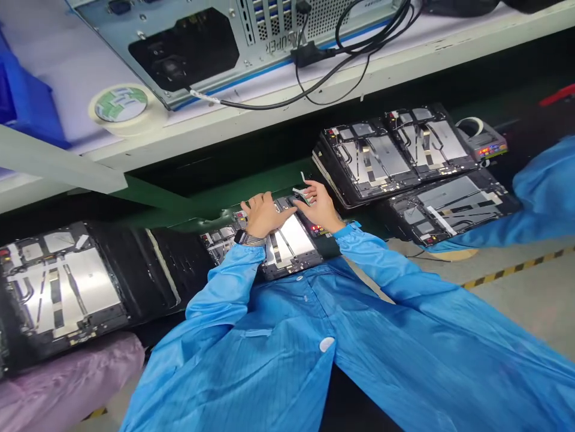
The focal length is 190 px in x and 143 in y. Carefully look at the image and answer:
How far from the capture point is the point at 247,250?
0.365 metres

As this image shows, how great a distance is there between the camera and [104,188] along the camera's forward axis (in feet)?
1.027

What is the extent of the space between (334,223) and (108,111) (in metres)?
0.462

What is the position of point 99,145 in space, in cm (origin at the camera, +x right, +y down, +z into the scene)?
(-29.3, -14.5, 29.1)

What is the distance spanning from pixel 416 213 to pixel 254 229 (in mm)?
375

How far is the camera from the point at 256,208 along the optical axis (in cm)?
43.0

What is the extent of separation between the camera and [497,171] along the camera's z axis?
726 millimetres

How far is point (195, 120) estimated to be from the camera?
29.7 cm

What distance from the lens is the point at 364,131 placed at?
45.4 cm

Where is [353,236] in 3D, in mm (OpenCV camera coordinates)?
(139, 58, 394)

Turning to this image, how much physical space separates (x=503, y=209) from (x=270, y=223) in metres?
0.533

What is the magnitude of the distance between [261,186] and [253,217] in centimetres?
42.2

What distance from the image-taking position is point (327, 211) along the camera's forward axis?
41.4 cm

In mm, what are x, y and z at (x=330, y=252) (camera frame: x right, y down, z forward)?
(136, 154, 600)

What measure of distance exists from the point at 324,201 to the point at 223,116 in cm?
27.2

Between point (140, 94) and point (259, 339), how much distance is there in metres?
0.484

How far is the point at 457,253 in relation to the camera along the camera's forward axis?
37.54 inches

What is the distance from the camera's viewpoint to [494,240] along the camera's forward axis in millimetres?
767
